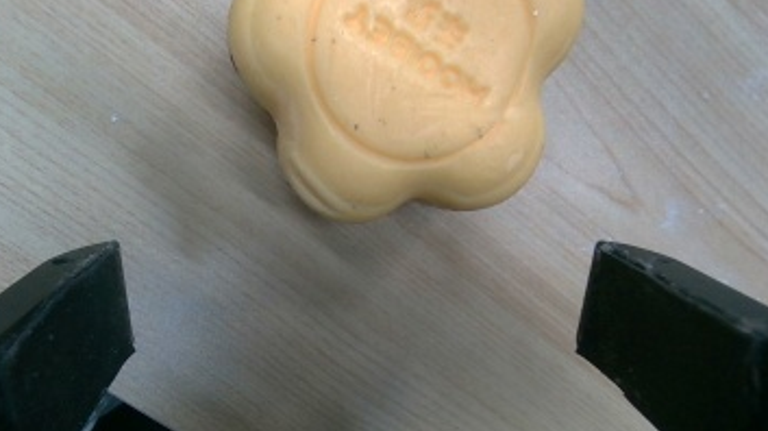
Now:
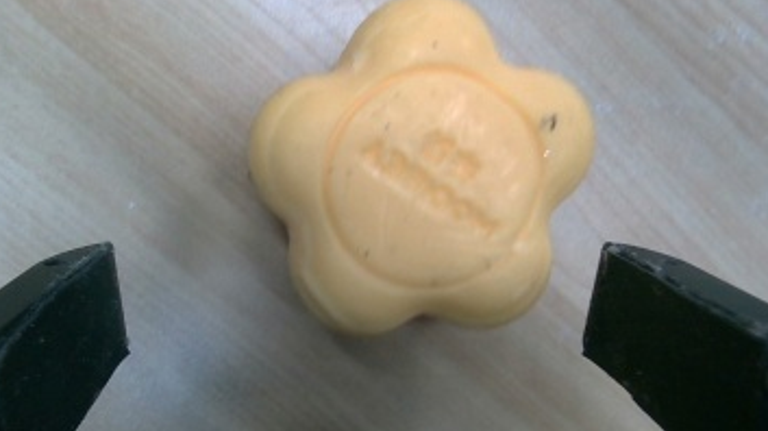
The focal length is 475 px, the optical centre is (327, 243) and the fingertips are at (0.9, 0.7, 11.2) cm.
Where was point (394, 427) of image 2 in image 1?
[396, 334]
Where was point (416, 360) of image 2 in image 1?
[413, 262]
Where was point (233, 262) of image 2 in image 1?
[223, 172]
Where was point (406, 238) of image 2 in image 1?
[395, 109]
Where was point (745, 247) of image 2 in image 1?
[738, 131]
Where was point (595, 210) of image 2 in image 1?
[586, 101]
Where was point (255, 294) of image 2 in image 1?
[247, 205]
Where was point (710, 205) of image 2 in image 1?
[702, 89]
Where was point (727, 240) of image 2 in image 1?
[720, 125]
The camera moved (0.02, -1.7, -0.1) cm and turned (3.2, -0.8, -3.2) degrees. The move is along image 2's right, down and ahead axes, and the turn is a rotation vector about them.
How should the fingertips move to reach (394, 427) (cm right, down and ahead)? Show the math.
Same point in image 1: (396, 334)
Lens distortion: small
Corrected for the turn = (396, 334) rotated by (-3.2, 0.8, 3.2) degrees = (398, 366)
Disparity in y = 366 - 427 = -61 px
Pixels from centre = 366 - 243 = 123 px
Depth = (focal length * move down - pixels from centre * move ahead) / disparity = (475 * (-1.7) - 123 * (-0.1)) / (-61) = (-807.5 - (-12.3)) / (-61) = -795.2 / (-61) = 13.0 cm
Right of the camera = (x - centre x) * depth / focal length = (394 - 327) * 13.0 / 475 = 1.8 cm
Down from the camera = (y - centre y) * depth / focal length = (427 - 243) * 13.0 / 475 = 5.0 cm
Offset = (right, down, depth) - fingertips = (1.8, 5.0, 13.0) - (0.9, 0.7, 11.2) = (0.9, 4.3, 1.8) cm
Between the fingers? no
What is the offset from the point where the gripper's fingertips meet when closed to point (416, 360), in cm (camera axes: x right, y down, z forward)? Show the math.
Same point in image 1: (413, 262)
Lens distortion: small
Corrected for the turn = (413, 262) rotated by (-3.2, 0.8, 3.2) degrees = (418, 294)
Disparity in y = 294 - 360 = -66 px
Pixels from centre = 294 - 243 = 51 px
Depth = (focal length * move down - pixels from centre * move ahead) / disparity = (475 * (-1.7) - 51 * (-0.1)) / (-66) = (-807.5 - (-5.1)) / (-66) = -802.4 / (-66) = 12.2 cm
Right of the camera = (x - centre x) * depth / focal length = (416 - 327) * 12.2 / 475 = 2.3 cm
Down from the camera = (y - centre y) * depth / focal length = (360 - 243) * 12.2 / 475 = 3.0 cm
Offset = (right, down, depth) - fingertips = (2.3, 3.0, 12.2) - (0.9, 0.7, 11.2) = (1.4, 2.3, 1.0) cm
Between the fingers? no
